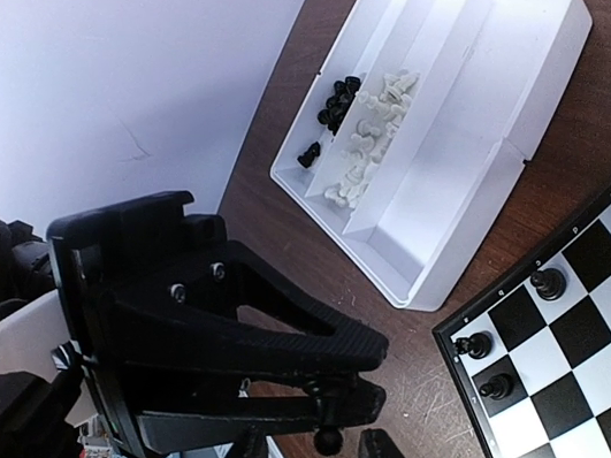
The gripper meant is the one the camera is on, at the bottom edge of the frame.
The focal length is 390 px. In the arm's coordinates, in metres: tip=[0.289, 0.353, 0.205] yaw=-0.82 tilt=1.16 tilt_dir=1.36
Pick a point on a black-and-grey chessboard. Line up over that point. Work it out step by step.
Black-and-grey chessboard: pixel (574, 444)
Where the gripper would land: (335, 446)
Offset right in the image ~ 0.016 m
Offset up in the image ~ -0.027 m
Image right, in the arm's axes = (cos(yaw), sin(yaw)) = (cos(-0.82), sin(-0.82)) = (0.682, -0.731)
Image up, in the arm's axes = (-sin(yaw), cos(yaw)) = (0.731, 0.682)
Move = offset right * image right + offset up * image up = 0.016 * (0.682, -0.731) + (-0.027) * (0.731, 0.682) = (-0.009, -0.030) m
Target = tip + move = (0.289, 0.353) + (-0.009, -0.030) = (0.280, 0.323) m
Length of the move = sqrt((-0.009)**2 + (-0.030)**2) = 0.031 m
Lined up before the move (within 0.02 m)? 0.031 >= 0.02, so no
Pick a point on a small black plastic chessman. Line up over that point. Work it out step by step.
Small black plastic chessman: pixel (549, 282)
Where the gripper would land: (335, 446)
Offset right in the image ~ 0.019 m
Offset up in the image ~ 0.069 m
Image right, in the arm's axes = (cos(yaw), sin(yaw)) = (cos(-0.82), sin(-0.82)) = (0.682, -0.731)
Image up, in the arm's axes = (-sin(yaw), cos(yaw)) = (0.731, 0.682)
Move = offset right * image right + offset up * image up = 0.019 * (0.682, -0.731) + 0.069 * (0.731, 0.682) = (0.063, 0.033) m
Target = tip + move = (0.289, 0.353) + (0.063, 0.033) = (0.352, 0.386) m
Length of the move = sqrt(0.063**2 + 0.033**2) = 0.071 m
Lined up before the move (within 0.02 m)? 0.071 >= 0.02, so no
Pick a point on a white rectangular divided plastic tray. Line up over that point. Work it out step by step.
White rectangular divided plastic tray: pixel (493, 42)
Where the gripper would land: (335, 446)
Offset right in the image ~ 0.037 m
Offset up in the image ~ 0.281 m
Image right, in the arm's axes = (cos(yaw), sin(yaw)) = (cos(-0.82), sin(-0.82)) = (0.682, -0.731)
Image up, in the arm's axes = (-sin(yaw), cos(yaw)) = (0.731, 0.682)
Move = offset right * image right + offset up * image up = 0.037 * (0.682, -0.731) + 0.281 * (0.731, 0.682) = (0.231, 0.165) m
Target = tip + move = (0.289, 0.353) + (0.231, 0.165) = (0.520, 0.518) m
Length of the move = sqrt(0.231**2 + 0.165**2) = 0.284 m
Lined up before the move (within 0.02 m)? 0.284 >= 0.02, so no
